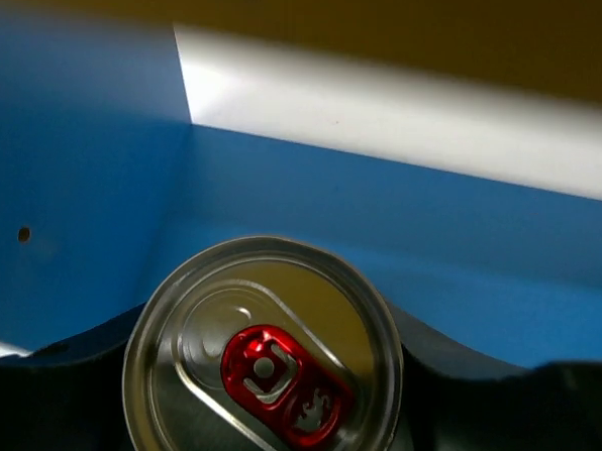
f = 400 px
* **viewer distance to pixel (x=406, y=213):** 306 millimeters
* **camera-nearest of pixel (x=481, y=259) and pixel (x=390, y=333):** Pixel (x=390, y=333)
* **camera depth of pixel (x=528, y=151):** 355 millimeters
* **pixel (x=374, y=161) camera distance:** 324 millimeters
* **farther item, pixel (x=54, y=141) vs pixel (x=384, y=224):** Pixel (x=384, y=224)
